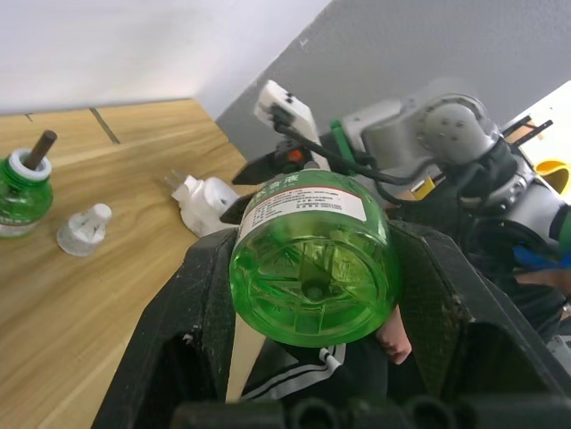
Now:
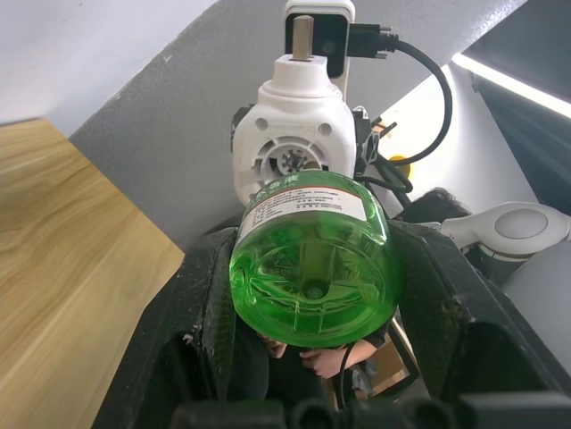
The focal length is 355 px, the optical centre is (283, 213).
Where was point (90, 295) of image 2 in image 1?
hidden
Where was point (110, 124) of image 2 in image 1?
[246, 111]
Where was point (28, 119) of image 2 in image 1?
[182, 98]
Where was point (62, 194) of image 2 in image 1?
[205, 164]
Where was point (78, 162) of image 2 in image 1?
[220, 138]
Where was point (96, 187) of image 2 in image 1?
[233, 162]
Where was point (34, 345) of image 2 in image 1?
hidden
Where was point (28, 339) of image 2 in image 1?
hidden
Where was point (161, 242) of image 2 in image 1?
hidden
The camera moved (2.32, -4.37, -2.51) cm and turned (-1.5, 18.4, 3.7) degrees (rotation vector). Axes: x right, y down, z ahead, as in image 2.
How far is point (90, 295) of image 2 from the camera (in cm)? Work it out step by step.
Same point in image 1: hidden, so can't triangulate
Estimated depth ≈ 40.1 cm
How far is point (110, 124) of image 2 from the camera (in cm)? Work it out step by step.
Same point in image 1: (246, 111)
Lens distortion: small
With the camera's turn undone = (246, 111) rotated by (1.5, -18.4, -3.7) degrees = (114, 97)
Disparity in y = 97 - 124 = -27 px
Pixels from centre = 97 - 213 = -116 px
Depth = (focal length × move down - pixels from centre × move ahead) / disparity = (355 × (-4.37) - (-116) × (-2.51)) / (-27) = (-1551.35 - 291.16) / (-27) = -1842.51 / (-27) = 68.2 cm
